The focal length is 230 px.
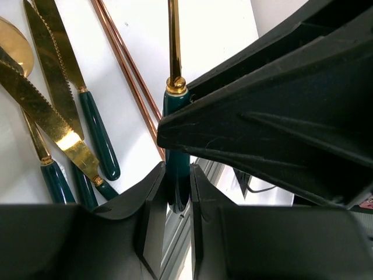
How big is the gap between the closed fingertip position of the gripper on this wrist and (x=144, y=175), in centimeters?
11.1

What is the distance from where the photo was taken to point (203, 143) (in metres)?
0.094

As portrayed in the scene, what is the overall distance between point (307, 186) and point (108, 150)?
16.2 cm

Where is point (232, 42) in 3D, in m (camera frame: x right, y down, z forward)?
(0.092, -0.198, 0.456)

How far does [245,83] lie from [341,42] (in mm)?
28

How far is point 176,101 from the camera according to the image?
0.300ft

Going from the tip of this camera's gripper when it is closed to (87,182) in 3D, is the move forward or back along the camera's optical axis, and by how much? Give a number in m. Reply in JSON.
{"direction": "forward", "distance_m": 0.038}

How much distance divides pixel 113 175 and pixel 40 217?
0.180 m

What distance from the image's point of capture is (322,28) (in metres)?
0.083

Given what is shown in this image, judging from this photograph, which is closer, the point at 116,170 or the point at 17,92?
the point at 17,92

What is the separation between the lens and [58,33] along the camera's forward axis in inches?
6.81

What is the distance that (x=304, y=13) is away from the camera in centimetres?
8.6

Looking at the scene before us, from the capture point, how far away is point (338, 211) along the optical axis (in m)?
0.034

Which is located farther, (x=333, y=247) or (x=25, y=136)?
(x=25, y=136)

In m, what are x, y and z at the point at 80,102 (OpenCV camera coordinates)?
(-0.089, -0.033, 0.190)

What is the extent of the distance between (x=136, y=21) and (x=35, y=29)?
0.109m

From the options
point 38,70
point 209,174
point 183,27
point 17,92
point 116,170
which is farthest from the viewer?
point 209,174

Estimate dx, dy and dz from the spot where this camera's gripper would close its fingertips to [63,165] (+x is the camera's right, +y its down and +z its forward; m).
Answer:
(-0.090, 0.002, 0.028)

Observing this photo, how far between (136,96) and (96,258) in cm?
21.3

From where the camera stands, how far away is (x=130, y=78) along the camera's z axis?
0.232 m

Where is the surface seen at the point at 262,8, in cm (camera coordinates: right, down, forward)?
(18.6, -32.7, 55.6)

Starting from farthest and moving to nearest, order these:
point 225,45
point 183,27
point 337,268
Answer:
point 225,45
point 183,27
point 337,268

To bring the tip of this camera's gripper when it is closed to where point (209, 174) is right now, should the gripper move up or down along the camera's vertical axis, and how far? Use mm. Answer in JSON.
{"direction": "down", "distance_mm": 35}

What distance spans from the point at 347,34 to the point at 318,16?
2.3cm

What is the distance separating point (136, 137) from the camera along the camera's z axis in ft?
0.792

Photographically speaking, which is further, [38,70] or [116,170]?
[116,170]

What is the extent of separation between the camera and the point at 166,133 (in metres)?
0.093
